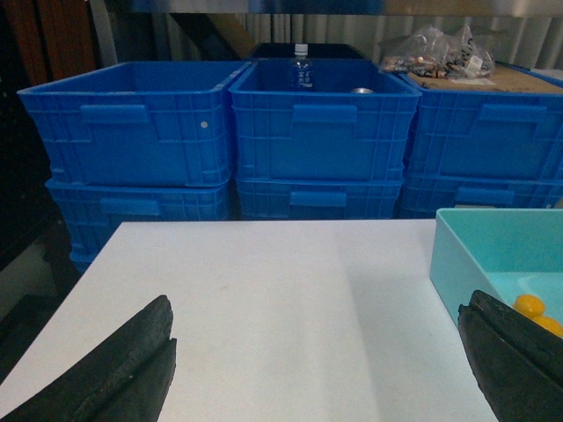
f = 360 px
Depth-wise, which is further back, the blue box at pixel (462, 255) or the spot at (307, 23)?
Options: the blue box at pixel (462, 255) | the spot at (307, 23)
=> the spot at (307, 23)
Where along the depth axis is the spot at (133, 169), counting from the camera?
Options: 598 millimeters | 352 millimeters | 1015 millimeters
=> 598 millimeters
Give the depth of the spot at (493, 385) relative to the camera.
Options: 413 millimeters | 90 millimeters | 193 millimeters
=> 90 millimeters
